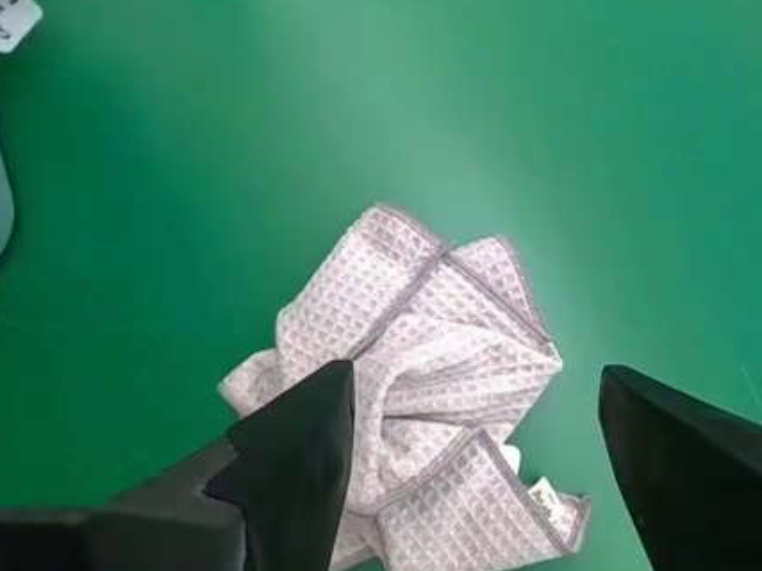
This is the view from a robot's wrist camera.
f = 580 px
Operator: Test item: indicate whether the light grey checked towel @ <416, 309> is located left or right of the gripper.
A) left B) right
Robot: A)
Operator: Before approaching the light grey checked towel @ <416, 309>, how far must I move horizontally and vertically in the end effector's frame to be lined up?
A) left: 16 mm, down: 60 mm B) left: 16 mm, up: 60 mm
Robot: A)
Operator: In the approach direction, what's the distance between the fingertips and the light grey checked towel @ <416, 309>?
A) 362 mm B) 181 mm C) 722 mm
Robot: B)
